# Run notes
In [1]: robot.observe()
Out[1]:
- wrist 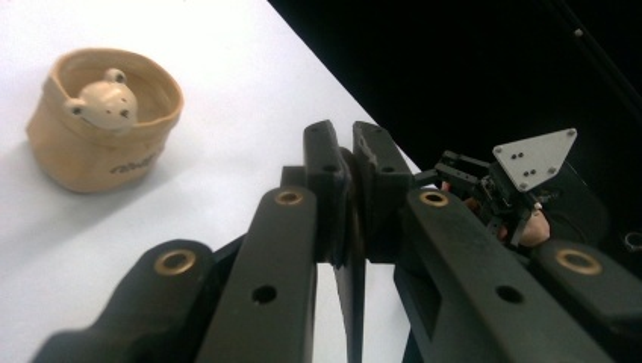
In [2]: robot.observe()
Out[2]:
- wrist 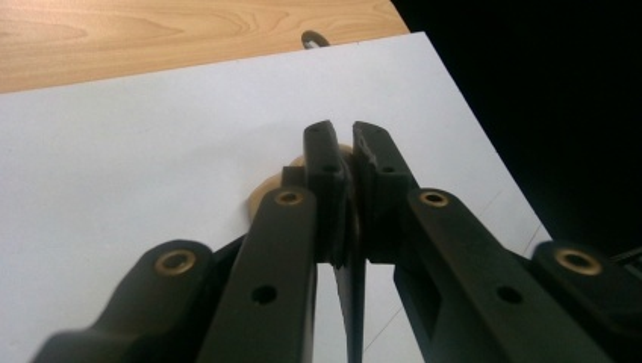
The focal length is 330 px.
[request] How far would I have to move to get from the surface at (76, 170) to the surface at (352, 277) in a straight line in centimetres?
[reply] around 21.6 cm
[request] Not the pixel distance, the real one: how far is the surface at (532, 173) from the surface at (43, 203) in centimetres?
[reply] around 128.5 cm
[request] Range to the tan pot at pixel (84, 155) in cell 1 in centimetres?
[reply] around 20.7 cm
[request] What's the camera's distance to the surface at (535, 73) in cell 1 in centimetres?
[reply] around 101.8 cm
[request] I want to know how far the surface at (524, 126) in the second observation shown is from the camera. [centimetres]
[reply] around 108.1 cm
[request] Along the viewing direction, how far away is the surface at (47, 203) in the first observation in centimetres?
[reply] around 22.1 cm
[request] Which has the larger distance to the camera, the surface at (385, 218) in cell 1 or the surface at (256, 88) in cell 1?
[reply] the surface at (256, 88) in cell 1
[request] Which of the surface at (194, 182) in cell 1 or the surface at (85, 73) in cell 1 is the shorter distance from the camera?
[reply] the surface at (85, 73) in cell 1
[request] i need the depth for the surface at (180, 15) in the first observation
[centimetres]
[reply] around 41.6 cm
